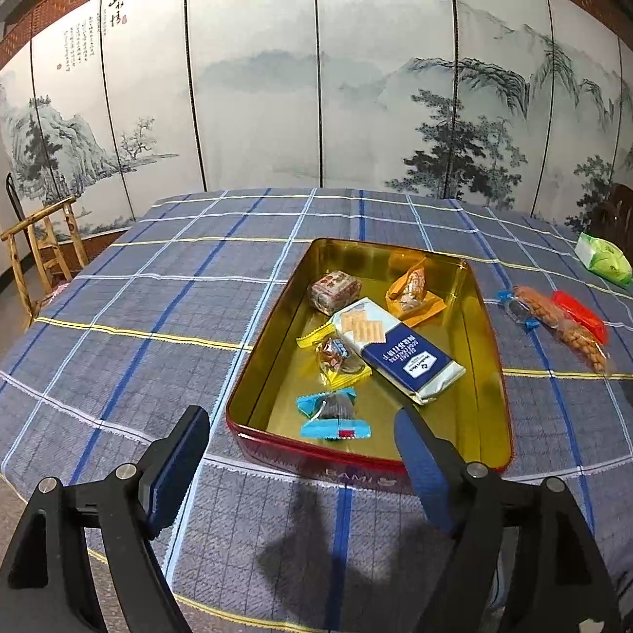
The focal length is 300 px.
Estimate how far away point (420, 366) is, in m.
0.224
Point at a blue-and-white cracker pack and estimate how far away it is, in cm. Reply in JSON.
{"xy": [397, 351], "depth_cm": 23.8}
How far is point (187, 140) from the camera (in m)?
0.993
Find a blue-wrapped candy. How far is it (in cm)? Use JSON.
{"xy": [334, 414], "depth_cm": 18.8}
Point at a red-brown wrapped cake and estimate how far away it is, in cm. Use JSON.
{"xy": [335, 291], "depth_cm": 28.7}
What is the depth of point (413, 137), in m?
0.878
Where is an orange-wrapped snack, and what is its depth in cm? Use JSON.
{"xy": [412, 292], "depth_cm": 27.3}
